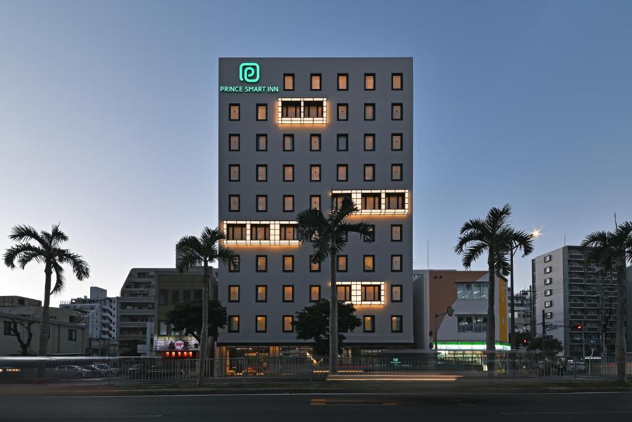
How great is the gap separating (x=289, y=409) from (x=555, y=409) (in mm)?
8013

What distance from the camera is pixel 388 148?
229 feet

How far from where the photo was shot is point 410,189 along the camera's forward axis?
227 ft

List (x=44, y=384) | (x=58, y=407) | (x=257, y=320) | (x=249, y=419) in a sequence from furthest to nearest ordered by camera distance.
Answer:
(x=257, y=320)
(x=44, y=384)
(x=58, y=407)
(x=249, y=419)

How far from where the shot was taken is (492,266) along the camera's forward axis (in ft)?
112

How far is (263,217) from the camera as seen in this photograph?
69250 mm

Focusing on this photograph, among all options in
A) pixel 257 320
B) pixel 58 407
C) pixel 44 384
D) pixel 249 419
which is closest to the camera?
pixel 249 419

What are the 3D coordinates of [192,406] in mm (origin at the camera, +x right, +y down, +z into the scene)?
(-3958, 6258, 19688)

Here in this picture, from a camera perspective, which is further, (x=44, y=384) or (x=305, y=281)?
(x=305, y=281)

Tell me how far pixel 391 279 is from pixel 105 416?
53.2 metres

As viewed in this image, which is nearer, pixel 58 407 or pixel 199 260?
pixel 58 407

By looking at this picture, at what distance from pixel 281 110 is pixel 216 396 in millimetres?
50086

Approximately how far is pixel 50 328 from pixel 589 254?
6302cm

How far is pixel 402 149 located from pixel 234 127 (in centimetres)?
1926

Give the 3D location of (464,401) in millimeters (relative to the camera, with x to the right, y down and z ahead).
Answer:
(4974, 6370, 20625)

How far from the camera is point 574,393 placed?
24672 mm

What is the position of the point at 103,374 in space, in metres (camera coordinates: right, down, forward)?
(-11.23, 8.60, 32.50)

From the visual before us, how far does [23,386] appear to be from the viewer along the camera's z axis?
2772cm

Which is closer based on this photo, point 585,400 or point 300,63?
point 585,400

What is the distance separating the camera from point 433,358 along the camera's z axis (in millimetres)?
22984

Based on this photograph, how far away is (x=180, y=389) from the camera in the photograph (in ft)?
86.1

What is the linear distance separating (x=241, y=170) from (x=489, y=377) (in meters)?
50.1

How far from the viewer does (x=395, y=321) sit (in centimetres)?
6775
